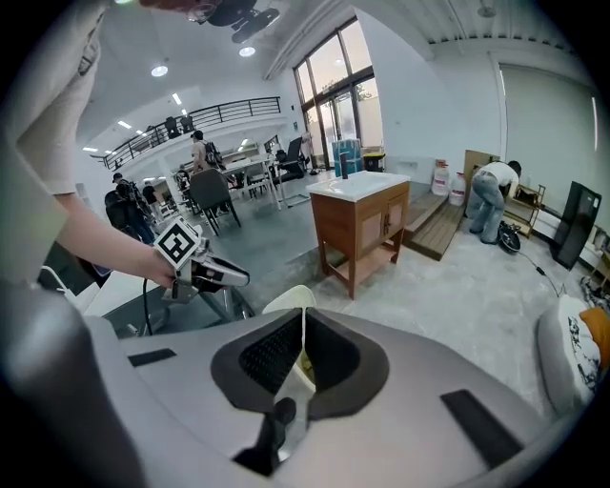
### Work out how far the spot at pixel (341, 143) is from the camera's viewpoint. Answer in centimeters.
249.5cm or so.

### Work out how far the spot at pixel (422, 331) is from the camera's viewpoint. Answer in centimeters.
66.9cm or so.

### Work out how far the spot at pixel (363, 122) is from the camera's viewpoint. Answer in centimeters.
291.7cm or so.

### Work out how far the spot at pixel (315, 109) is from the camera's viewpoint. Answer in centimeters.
390.1cm or so.

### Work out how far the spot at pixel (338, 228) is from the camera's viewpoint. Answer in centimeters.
79.5cm or so.

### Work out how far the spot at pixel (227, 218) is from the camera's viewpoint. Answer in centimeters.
224.3cm or so.

